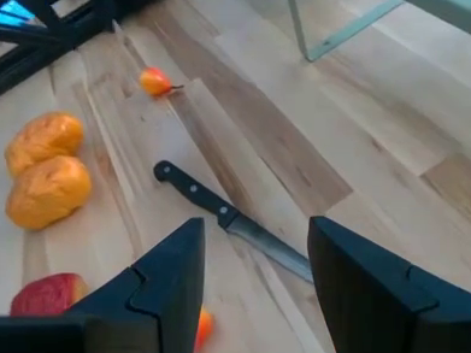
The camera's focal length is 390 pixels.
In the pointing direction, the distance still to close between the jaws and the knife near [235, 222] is 19.1 centimeters.
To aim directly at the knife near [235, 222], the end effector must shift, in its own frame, down.
